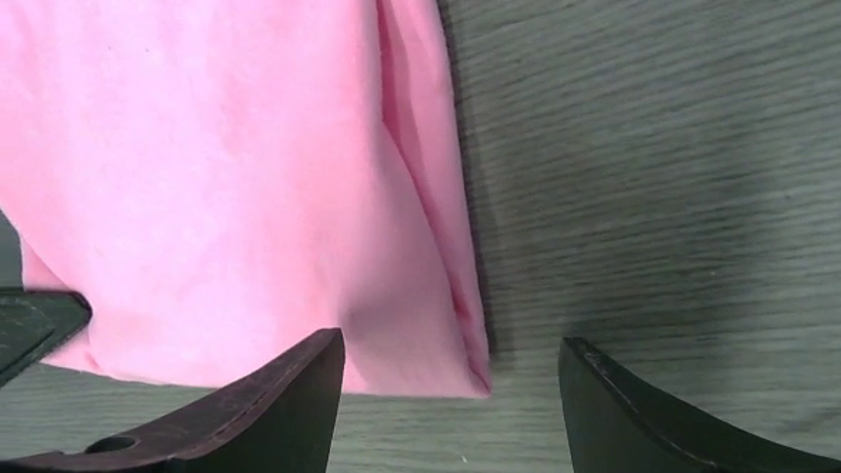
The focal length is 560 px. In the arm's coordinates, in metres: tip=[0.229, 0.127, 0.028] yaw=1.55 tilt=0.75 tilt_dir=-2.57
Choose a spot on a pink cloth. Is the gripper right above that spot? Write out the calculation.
Pink cloth: at (230, 155)
Spot straight below the gripper: (452, 348)
Offset right in the image: about -0.073 m
Offset up in the image: about 0.049 m
Image right, in the arm's axes = (cos(yaw), sin(yaw)) = (cos(1.55), sin(1.55)) = (0.021, 1.000)
Image up, in the arm's axes = (-sin(yaw), cos(yaw)) = (-1.000, 0.021)
Move = offset right * image right + offset up * image up = -0.073 * (0.021, 1.000) + 0.049 * (-1.000, 0.021) = (-0.051, -0.072) m
Target = tip + move = (0.229, 0.127) + (-0.051, -0.072) = (0.178, 0.055) m
Distance to move = sqrt((-0.051)^2 + (-0.072)^2) = 0.088 m
Lined up (within 0.02 m)? 0.088 >= 0.02, so no
